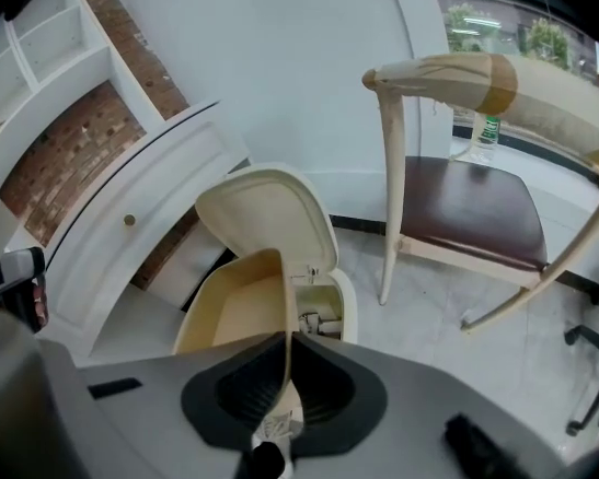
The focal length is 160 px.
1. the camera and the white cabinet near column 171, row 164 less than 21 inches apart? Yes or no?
yes
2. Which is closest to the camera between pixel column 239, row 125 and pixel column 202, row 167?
pixel column 202, row 167
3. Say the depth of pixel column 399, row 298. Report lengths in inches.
approximately 21.6 inches
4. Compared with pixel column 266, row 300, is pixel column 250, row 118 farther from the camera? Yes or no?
yes
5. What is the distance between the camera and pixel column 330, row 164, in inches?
approximately 26.0 inches
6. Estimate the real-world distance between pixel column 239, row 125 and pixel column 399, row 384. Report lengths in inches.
approximately 38.7 inches
